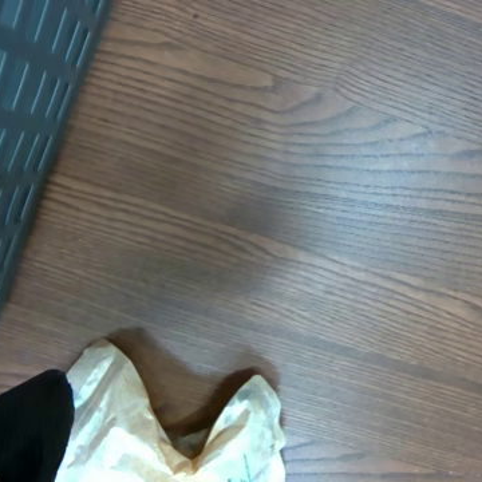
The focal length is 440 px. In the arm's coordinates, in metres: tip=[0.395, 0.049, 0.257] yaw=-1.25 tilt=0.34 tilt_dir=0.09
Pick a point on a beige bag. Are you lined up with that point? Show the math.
Beige bag: pixel (122, 450)
Going straight down, the gripper lands at: (270, 243)
Offset right in the image ≈ -0.107 m
Offset up in the image ≈ -0.142 m
Image right, in the arm's axes = (cos(yaw), sin(yaw)) = (cos(-1.25), sin(-1.25)) = (0.315, -0.949)
Image up, in the arm's axes = (-sin(yaw), cos(yaw)) = (0.949, 0.315)
Move = offset right × image right + offset up × image up = -0.107 × (0.315, -0.949) + (-0.142) × (0.949, 0.315) = (-0.168, 0.057) m
Goal = tip + move = (0.395, 0.049) + (-0.168, 0.057) = (0.227, 0.106) m
Length of the move = √((-0.168)² + 0.057²) = 0.177 m
Lined up (within 0.02 m)? 0.177 ≥ 0.02, so no
